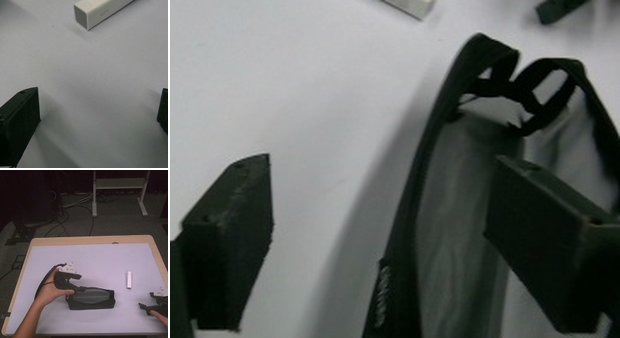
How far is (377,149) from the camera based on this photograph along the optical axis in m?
0.23

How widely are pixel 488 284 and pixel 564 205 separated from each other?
13.4 centimetres

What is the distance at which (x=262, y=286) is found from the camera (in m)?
0.18

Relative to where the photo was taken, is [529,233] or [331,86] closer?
[529,233]

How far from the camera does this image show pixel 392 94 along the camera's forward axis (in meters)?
0.25

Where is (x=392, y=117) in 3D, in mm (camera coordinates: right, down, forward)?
(-2, -34, 244)

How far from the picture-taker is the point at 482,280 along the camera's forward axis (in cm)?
20.2

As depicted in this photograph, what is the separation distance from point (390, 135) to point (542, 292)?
0.534ft

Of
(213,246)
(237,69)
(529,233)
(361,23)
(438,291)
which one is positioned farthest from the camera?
(361,23)

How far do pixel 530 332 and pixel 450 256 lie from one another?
0.05 metres

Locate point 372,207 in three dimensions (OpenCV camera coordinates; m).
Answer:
(-0.014, 0.022, 0.210)

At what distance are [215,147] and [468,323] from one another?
0.556 ft

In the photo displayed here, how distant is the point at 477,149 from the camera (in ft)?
0.80

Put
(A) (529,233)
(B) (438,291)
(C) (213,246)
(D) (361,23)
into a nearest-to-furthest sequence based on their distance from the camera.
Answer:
1. (C) (213,246)
2. (A) (529,233)
3. (B) (438,291)
4. (D) (361,23)

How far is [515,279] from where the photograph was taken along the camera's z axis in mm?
205

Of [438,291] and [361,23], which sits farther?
[361,23]

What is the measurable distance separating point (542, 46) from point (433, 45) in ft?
0.29

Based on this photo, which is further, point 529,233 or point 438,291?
point 438,291

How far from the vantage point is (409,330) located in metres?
0.11

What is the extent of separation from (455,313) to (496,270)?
0.03 meters

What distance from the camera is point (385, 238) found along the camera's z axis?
8.00 inches

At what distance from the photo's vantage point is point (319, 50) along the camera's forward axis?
26.2cm

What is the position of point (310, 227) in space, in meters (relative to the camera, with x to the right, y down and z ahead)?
(-0.046, 0.032, 0.198)
